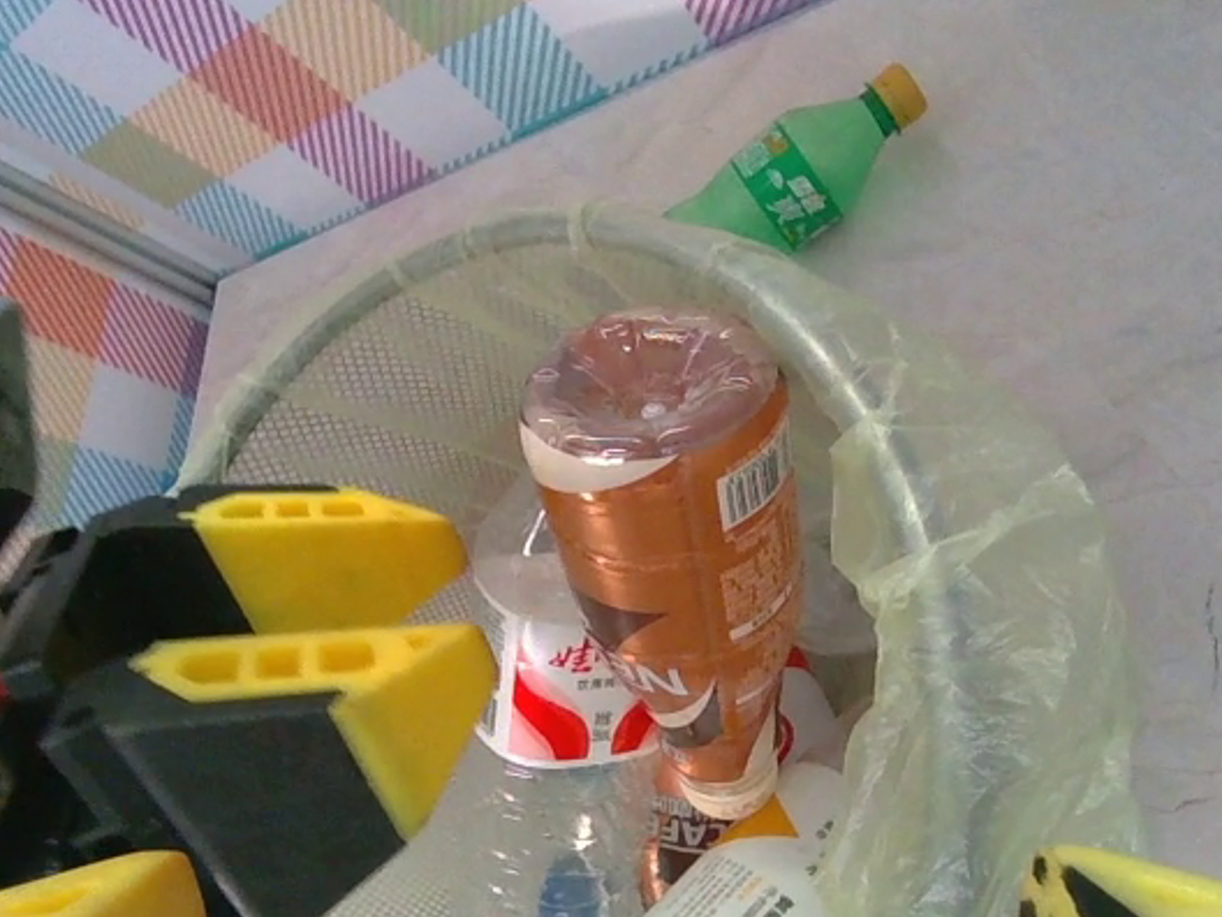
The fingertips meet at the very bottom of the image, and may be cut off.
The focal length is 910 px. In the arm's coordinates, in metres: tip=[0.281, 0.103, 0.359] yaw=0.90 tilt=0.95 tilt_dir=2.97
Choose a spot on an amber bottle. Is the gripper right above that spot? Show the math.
Amber bottle: pixel (660, 552)
Spot straight below the gripper: (843, 886)
Error right in the image: about -0.033 m
Error up in the image: about 0.064 m
Image right, in the arm's axes = (cos(yaw), sin(yaw)) = (cos(0.90), sin(0.90)) = (0.622, 0.783)
Image up, in the arm's axes = (-sin(yaw), cos(yaw)) = (-0.783, 0.622)
Move = error right * image right + error up * image up = -0.033 * (0.622, 0.783) + 0.064 * (-0.783, 0.622) = (-0.071, 0.014) m
Target = tip + move = (0.281, 0.103) + (-0.071, 0.014) = (0.210, 0.117) m
Length of the move = sqrt((-0.071)^2 + 0.014^2) = 0.072 m
Lined up (within 0.02 m)? 0.072 >= 0.02, so no
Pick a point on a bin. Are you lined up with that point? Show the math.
Bin: pixel (362, 401)
Spot straight below the gripper: (843, 886)
Error right in the image: about -0.151 m
Error up in the image: about 0.145 m
Image right, in the arm's axes = (cos(yaw), sin(yaw)) = (cos(0.90), sin(0.90)) = (0.622, 0.783)
Image up, in the arm's axes = (-sin(yaw), cos(yaw)) = (-0.783, 0.622)
Move = error right * image right + error up * image up = -0.151 * (0.622, 0.783) + 0.145 * (-0.783, 0.622) = (-0.207, -0.028) m
Target = tip + move = (0.281, 0.103) + (-0.207, -0.028) = (0.074, 0.075) m
Length of the move = sqrt((-0.207)^2 + (-0.028)^2) = 0.209 m
Lined up (within 0.02 m)? 0.209 >= 0.02, so no
